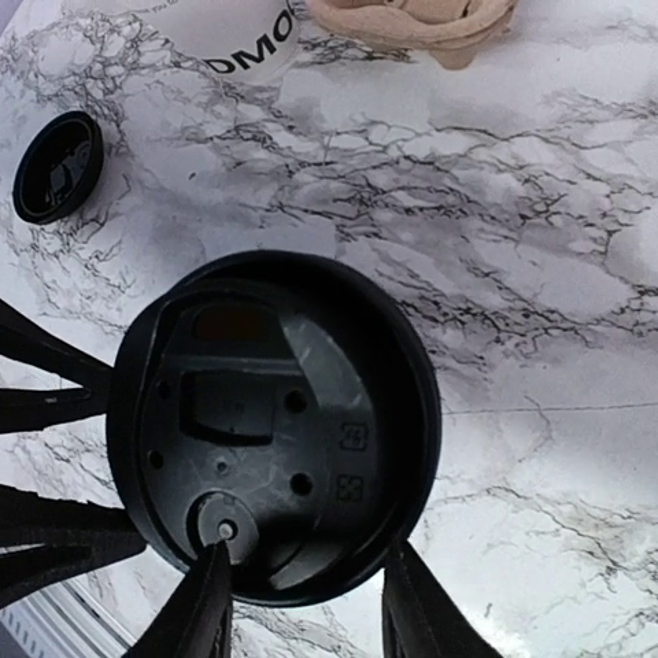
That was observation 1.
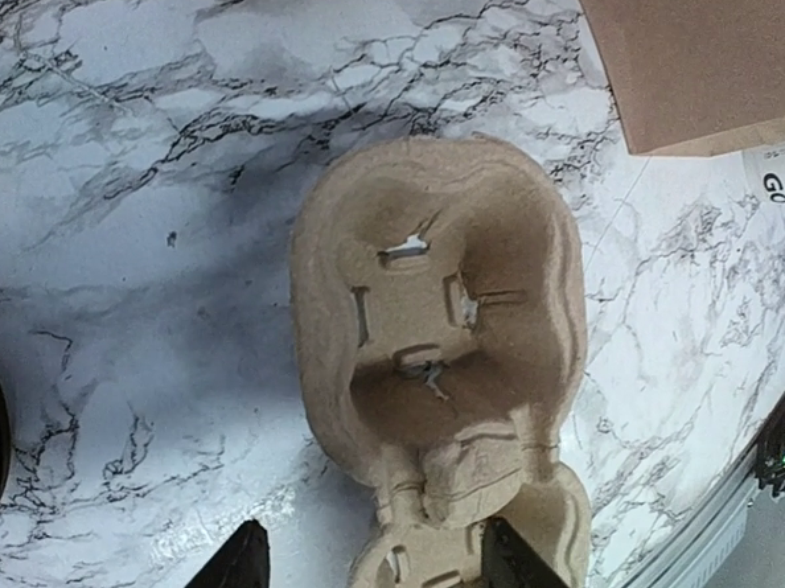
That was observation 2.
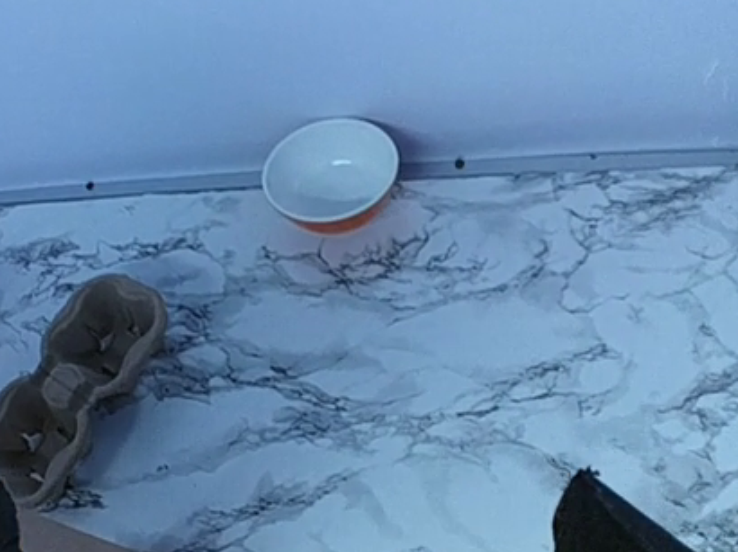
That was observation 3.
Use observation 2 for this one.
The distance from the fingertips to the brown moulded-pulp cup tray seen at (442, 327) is 3.8 in.
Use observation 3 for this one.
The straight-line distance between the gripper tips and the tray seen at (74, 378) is 16.4 in.
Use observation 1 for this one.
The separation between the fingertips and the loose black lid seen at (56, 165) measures 13.5 in.
